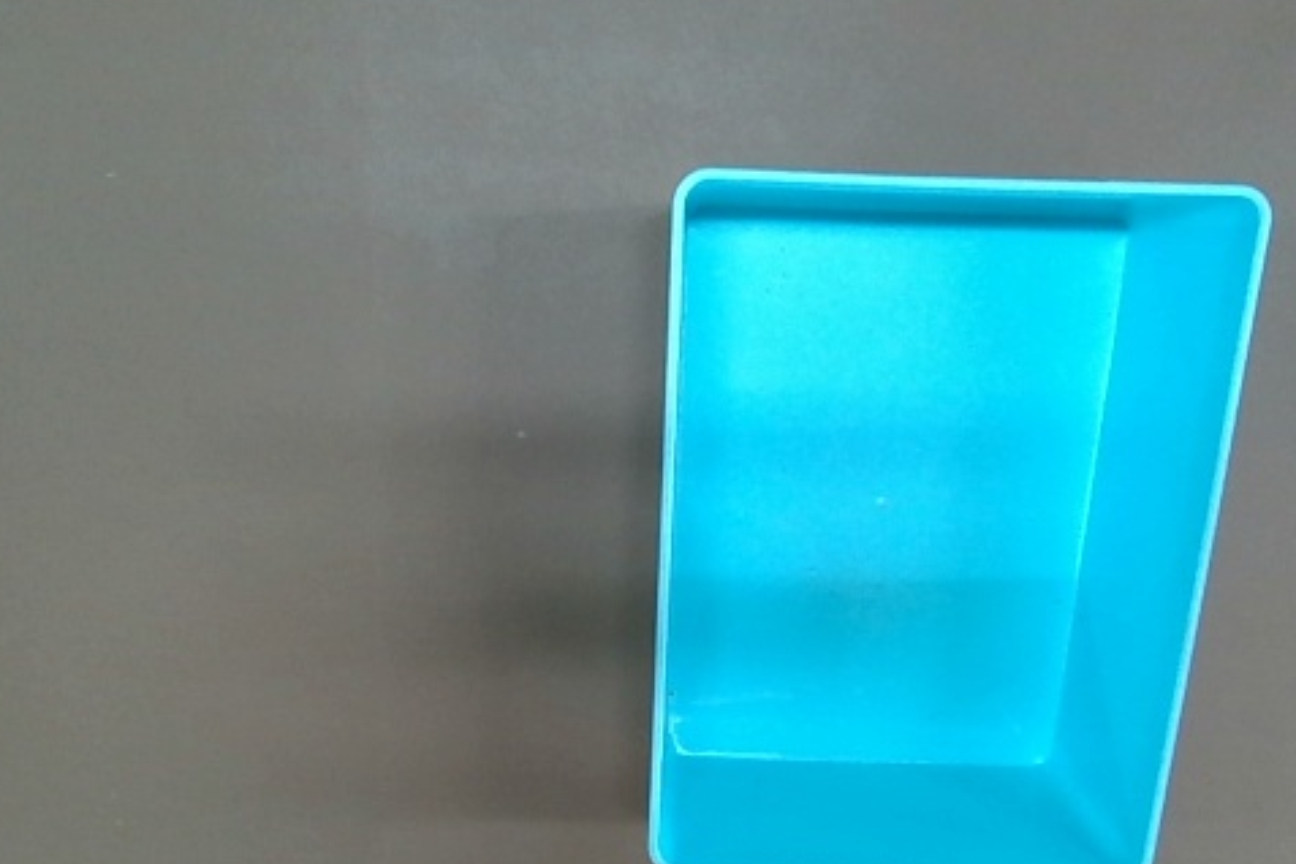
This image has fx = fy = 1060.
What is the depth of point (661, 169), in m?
0.51
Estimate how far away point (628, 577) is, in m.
0.56
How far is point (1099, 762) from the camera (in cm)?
53.9
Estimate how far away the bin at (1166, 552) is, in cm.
49.6
